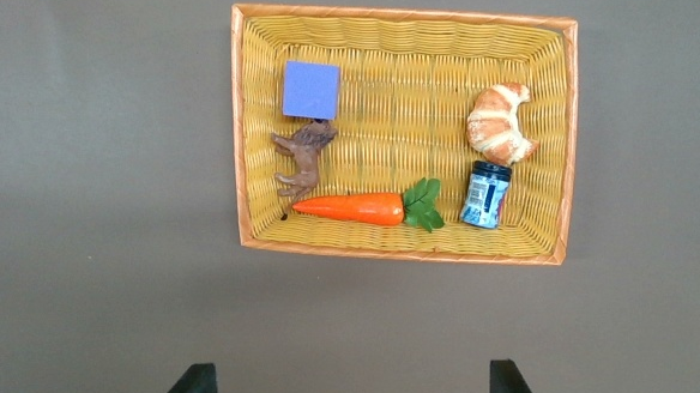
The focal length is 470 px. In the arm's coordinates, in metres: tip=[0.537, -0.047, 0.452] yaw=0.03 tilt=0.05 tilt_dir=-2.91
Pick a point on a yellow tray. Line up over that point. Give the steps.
Yellow tray: at (403, 248)
Spot straight below the gripper: (390, 204)
Error right in the picture ≈ 0.015 m
Error up in the picture ≈ -0.050 m
Picture right, in the arm's axes = (cos(yaw), sin(yaw)) = (cos(0.03), sin(0.03)) = (1.000, 0.030)
Picture up, in the arm's axes = (-sin(yaw), cos(yaw)) = (-0.030, 1.000)
Move = error right * picture right + error up * picture up = 0.015 * (1.000, 0.030) + (-0.050) * (-0.030, 1.000) = (0.017, -0.050) m
New position = tip + move = (0.537, -0.047) + (0.017, -0.050) = (0.554, -0.097) m
Distance to move = sqrt(0.017^2 + (-0.050)^2) = 0.053 m
Lined up to begin with (within 0.02 m)? 0.053 >= 0.02, so no
